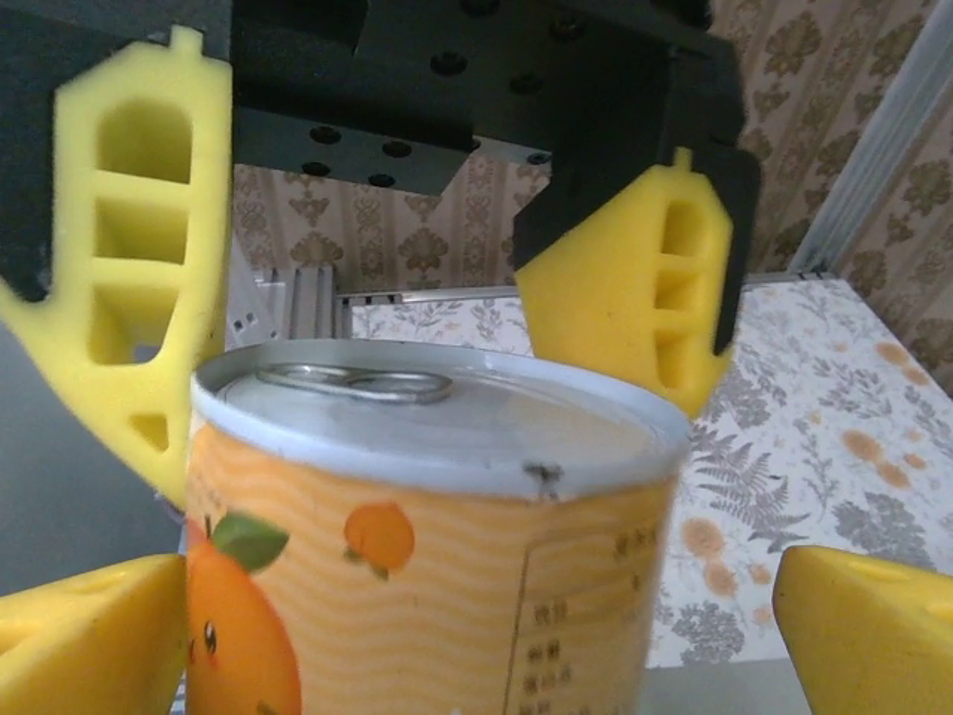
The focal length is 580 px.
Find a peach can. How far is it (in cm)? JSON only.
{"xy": [428, 525], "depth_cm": 5.8}
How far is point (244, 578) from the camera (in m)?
0.065
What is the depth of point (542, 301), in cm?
13.1
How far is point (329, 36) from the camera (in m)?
0.094
